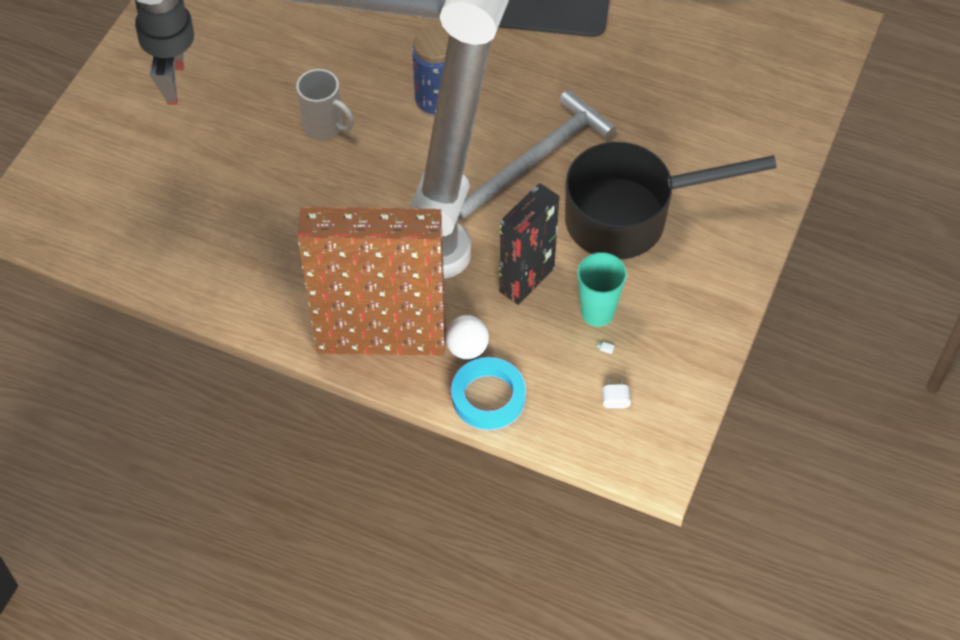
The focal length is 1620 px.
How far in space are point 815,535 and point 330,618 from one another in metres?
1.01

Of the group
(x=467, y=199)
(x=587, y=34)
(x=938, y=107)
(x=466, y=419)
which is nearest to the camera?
(x=466, y=419)

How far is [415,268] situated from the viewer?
91.34 inches

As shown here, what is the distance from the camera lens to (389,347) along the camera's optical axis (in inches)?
98.68

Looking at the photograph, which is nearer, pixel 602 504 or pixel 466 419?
pixel 466 419

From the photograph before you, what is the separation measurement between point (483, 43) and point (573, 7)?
83.6cm

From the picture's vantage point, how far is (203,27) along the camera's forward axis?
2886mm

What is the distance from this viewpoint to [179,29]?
7.601 ft

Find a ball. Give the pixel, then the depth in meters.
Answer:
(466, 337), 2.470 meters

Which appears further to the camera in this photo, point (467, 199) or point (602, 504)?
point (602, 504)

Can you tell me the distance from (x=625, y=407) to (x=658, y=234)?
31.4cm

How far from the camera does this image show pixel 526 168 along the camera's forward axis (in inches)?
106.28

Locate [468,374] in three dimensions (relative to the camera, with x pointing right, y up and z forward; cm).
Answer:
(-1.8, -8.3, 247.9)

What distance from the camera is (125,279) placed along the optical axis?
2.60 m

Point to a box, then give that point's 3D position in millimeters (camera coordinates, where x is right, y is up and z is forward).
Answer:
[374,279], at (-153, 59, 2346)

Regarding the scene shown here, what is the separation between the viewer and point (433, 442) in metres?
3.45

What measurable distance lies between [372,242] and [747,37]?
955 mm

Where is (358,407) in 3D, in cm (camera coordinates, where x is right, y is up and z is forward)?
(-26.2, -18.9, 349.9)

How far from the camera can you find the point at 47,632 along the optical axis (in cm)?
322.7
